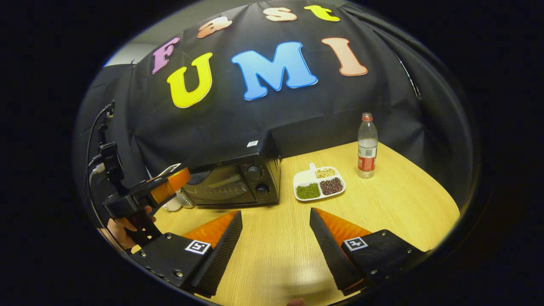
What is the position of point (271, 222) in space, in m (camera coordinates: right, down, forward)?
(-0.005, 0.201, 0.321)

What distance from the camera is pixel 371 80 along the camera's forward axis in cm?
43.4

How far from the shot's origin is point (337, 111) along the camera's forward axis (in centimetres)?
51.7

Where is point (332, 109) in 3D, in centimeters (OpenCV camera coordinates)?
(25.3, -23.0, 51.5)

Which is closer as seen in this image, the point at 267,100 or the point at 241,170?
the point at 241,170

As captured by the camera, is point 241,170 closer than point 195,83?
Yes

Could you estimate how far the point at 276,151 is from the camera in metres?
0.58

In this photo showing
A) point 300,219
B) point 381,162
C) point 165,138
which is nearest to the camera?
point 300,219

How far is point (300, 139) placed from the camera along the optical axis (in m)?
0.58

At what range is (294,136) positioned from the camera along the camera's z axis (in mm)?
580

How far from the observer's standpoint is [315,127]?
0.56 meters

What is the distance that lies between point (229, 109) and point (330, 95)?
445mm

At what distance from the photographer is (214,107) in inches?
21.58

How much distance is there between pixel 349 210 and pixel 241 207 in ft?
1.07

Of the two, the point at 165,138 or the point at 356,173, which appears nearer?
the point at 356,173

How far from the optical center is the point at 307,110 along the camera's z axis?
0.53 metres

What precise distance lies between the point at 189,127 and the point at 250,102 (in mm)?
354

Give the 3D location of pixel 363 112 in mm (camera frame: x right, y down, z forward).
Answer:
(423, -232, 504)

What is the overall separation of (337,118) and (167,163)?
1.03 metres

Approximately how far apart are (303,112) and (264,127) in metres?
0.18

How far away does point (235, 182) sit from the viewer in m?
0.35

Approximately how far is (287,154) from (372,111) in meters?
0.49

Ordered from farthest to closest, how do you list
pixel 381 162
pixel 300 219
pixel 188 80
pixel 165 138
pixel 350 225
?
pixel 165 138 → pixel 188 80 → pixel 381 162 → pixel 300 219 → pixel 350 225
